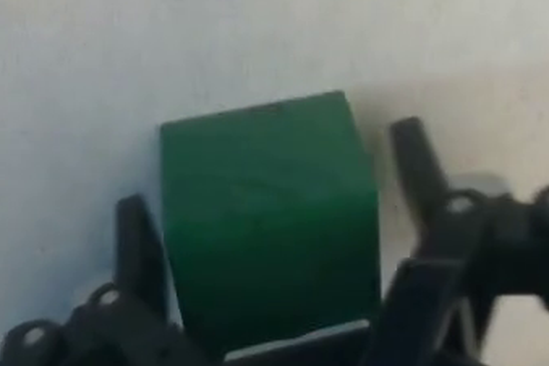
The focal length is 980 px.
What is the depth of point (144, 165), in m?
0.27
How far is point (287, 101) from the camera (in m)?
0.26
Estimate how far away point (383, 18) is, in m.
0.24
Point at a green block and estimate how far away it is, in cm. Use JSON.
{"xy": [269, 187], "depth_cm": 23.4}
